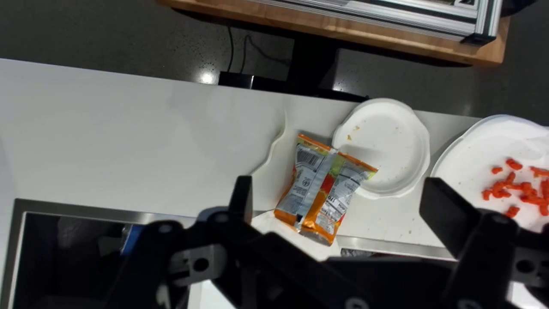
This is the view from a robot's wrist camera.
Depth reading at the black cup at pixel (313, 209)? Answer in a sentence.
This image doesn't seem to have a black cup in it.
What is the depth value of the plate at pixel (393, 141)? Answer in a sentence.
The distance between the lens and the plate at pixel (393, 141) is 48.1 centimetres.
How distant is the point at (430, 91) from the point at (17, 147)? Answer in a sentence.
In the real scene, the point at (17, 147) and the point at (430, 91) are separated by 139.1 centimetres, point to point.
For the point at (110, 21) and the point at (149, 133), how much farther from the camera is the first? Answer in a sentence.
Behind the point at (149, 133), at a greater camera distance, sits the point at (110, 21), by 83.9 centimetres.
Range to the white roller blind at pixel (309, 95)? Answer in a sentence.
No white roller blind in view, so I can't say.
